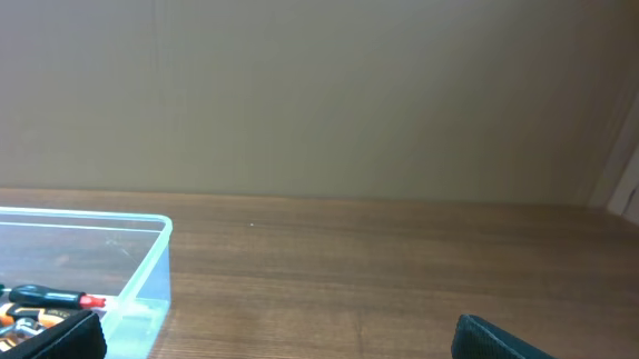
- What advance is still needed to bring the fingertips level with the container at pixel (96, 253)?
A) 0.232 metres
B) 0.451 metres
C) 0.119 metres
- A)
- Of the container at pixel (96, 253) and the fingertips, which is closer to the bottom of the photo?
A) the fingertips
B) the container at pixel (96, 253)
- A)
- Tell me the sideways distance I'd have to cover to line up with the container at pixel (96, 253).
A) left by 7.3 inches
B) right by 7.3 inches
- A)
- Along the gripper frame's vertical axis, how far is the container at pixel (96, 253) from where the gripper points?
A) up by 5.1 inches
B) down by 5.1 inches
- B)
